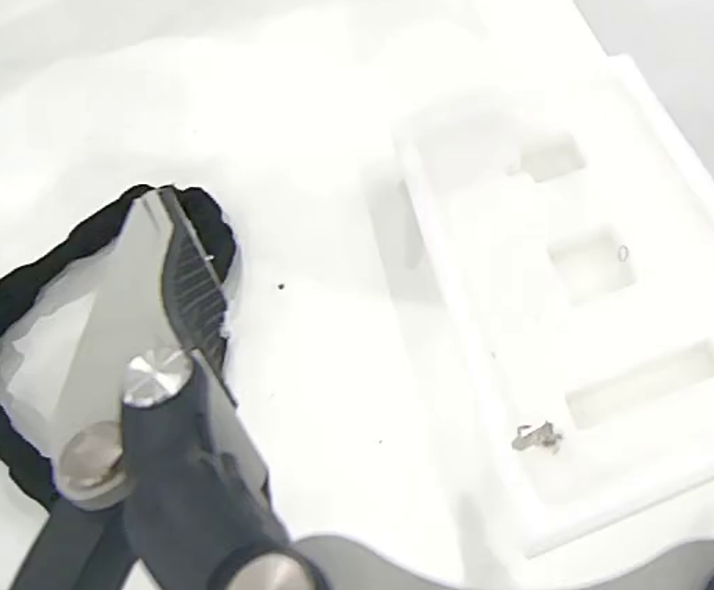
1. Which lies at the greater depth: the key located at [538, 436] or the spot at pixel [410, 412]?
The spot at pixel [410, 412].
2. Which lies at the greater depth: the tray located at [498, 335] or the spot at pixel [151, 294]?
The tray located at [498, 335].
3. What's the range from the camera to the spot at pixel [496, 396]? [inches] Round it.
Roughly 16 in.
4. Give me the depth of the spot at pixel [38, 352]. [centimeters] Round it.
Roughly 53 cm.
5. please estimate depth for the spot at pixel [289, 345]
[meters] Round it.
Roughly 0.48 m.
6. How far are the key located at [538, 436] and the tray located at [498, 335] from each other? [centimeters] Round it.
Roughly 6 cm.
